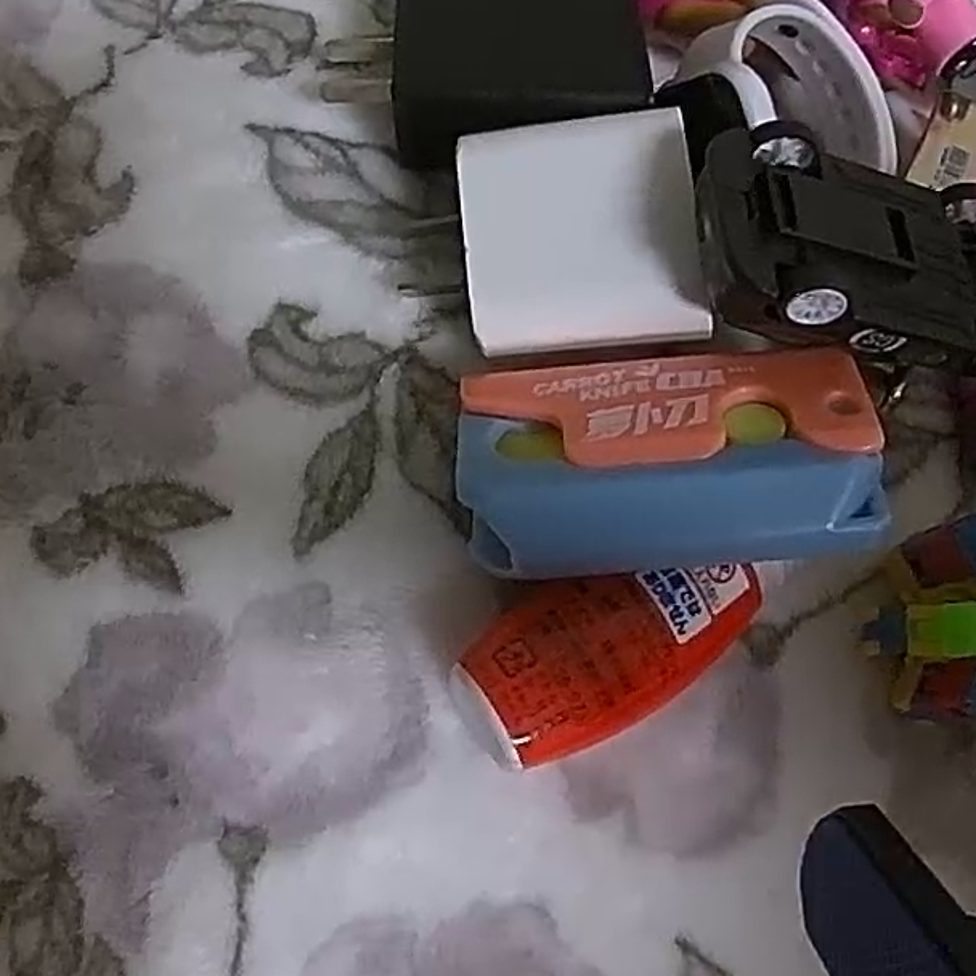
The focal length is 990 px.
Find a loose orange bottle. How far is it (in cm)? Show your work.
Location: (601, 662)
Edge pixels: (584, 580), (659, 711)
Size in the image = sqrt((659 - 584)**2 + (711 - 580)**2) = 151 px
Real size ~ 2.5 cm
Depth = focal length * real size / size in the image = 990 * 2.5 / 151 = 16.4 cm
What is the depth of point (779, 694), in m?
0.173
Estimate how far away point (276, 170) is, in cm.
20.2
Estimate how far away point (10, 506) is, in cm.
18.4
